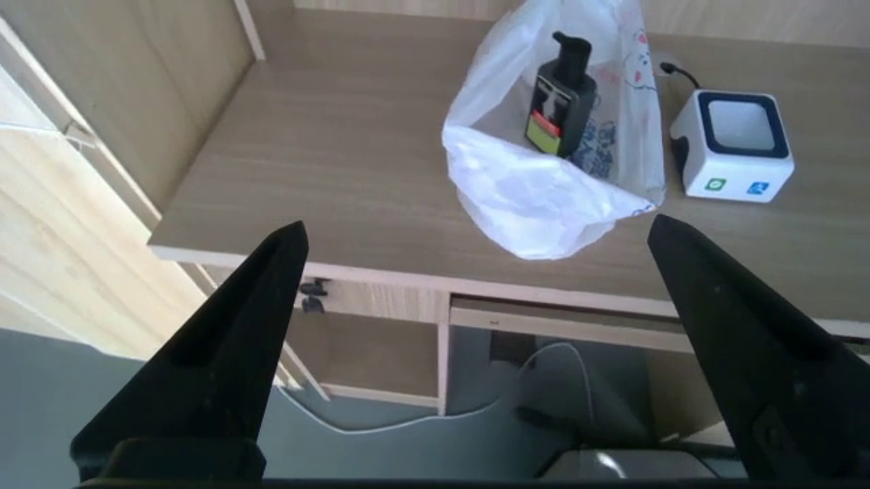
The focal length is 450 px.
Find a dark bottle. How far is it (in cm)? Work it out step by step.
Position in the image: (563, 95)
Edges: (535, 87), (591, 103)
Apparent size = √((591 - 535)² + (103 - 87)²) = 58 px
Actual size ≈ 6.1 cm
Distance from the camera = focal length × actual size / apparent size = 450 × 6.1 / 58 = 47.3 cm
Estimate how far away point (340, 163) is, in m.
0.508
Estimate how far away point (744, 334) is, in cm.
8.9
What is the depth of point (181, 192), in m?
0.482
